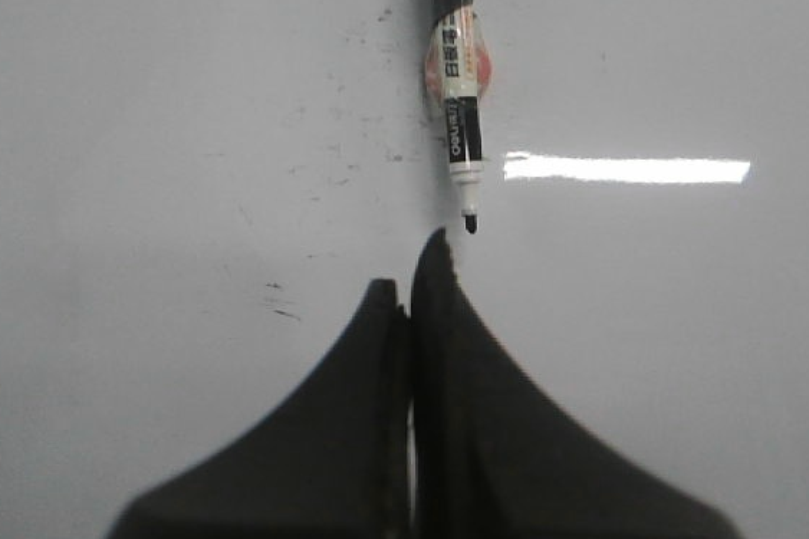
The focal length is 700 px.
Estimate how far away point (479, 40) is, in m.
0.31
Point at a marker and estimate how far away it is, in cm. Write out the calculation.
Pixel: (457, 86)
Edge pixels: (423, 72), (490, 72)
Apparent size = 490 − 423 = 67 px
Real size ≈ 3.0 cm
Depth = focal length × real size / apparent size = 700 × 3.0 / 67 = 31.3 cm
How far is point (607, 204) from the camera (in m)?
0.32
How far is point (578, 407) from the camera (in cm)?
31.3
